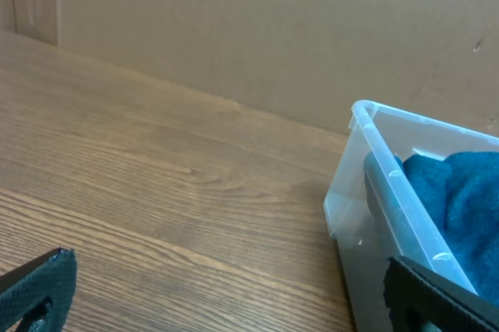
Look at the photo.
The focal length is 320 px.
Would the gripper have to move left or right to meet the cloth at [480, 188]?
Right
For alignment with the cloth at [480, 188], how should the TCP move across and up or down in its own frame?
22.0 cm right, 7.7 cm down
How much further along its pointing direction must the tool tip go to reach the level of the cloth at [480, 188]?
Approx. 16.7 cm
